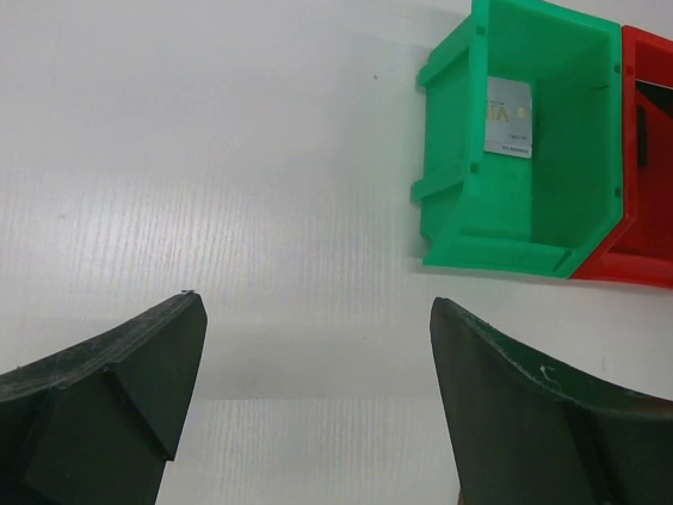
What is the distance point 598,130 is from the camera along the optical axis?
32.3 centimetres

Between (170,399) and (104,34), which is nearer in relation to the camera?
(170,399)

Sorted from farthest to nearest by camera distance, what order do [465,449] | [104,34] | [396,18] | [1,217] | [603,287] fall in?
[603,287] → [396,18] → [104,34] → [1,217] → [465,449]

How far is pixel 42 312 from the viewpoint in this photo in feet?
0.888

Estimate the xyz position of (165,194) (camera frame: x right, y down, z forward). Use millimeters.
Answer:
(-110, -37, 298)

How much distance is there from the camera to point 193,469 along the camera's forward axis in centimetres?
28.7

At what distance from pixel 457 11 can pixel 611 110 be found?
147 mm

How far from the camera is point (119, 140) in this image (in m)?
0.292

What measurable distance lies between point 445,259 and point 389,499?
171mm

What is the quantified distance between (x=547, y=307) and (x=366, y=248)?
0.162 metres

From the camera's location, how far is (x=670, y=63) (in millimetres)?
349

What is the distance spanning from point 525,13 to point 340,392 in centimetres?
28.3

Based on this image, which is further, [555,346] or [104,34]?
[555,346]

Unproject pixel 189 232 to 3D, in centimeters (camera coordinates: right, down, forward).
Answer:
(-9.5, -1.3, 30.0)

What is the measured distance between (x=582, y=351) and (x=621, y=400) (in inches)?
14.16

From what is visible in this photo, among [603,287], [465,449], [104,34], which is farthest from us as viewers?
[603,287]

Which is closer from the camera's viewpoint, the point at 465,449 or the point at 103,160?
the point at 465,449

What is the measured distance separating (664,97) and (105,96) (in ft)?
1.368

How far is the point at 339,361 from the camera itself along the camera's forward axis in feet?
1.057

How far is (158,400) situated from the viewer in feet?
0.356

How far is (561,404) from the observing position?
6.7 centimetres

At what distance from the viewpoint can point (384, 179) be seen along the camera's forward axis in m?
0.344

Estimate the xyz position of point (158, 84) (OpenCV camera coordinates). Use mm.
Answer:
(-117, -110, 302)
